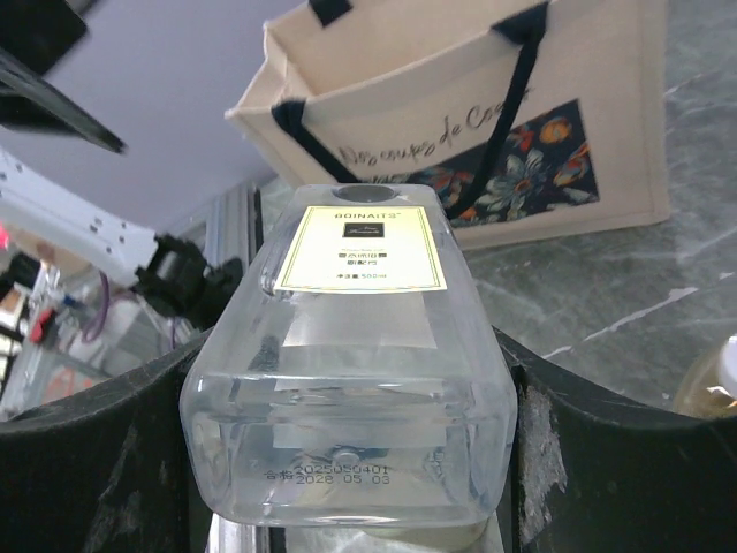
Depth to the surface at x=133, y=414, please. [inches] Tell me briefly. In camera coordinates, the surface at x=133, y=414 has a depth of 2.9 in.
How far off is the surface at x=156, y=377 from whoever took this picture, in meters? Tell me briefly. Seen from the camera, the surface at x=156, y=377 lies at a depth of 0.091 m.
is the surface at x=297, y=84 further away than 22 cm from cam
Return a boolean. True
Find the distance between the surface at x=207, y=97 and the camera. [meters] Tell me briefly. The range from the camera to the surface at x=207, y=97 is 0.714 m.
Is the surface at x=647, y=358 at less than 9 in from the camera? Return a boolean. False
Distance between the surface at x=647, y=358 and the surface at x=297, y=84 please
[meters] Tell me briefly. Going straight from the surface at x=647, y=358 to the surface at x=297, y=84 covers 0.418 m.
